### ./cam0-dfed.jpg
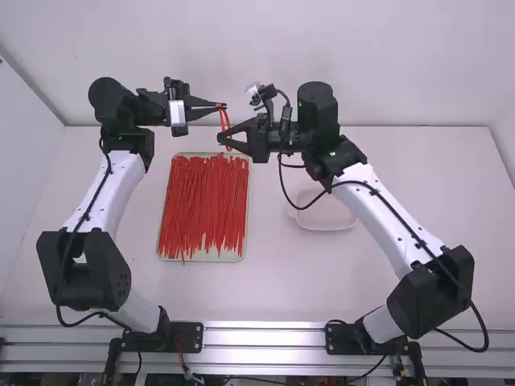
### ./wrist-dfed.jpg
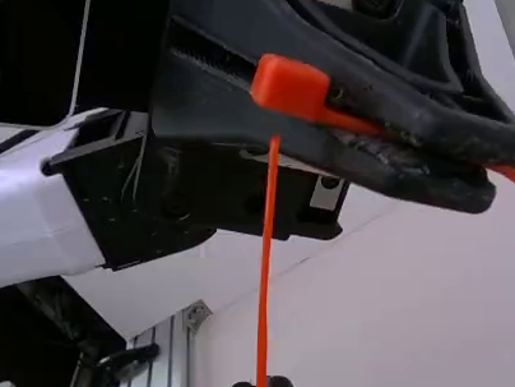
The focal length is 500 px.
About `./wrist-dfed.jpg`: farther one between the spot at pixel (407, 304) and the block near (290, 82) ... the spot at pixel (407, 304)
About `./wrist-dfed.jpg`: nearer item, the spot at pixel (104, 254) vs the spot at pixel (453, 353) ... the spot at pixel (104, 254)
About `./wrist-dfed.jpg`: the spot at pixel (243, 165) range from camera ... 136 mm
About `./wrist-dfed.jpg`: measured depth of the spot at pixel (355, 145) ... 63 mm
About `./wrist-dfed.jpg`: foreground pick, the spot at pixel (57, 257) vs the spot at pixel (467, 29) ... the spot at pixel (467, 29)
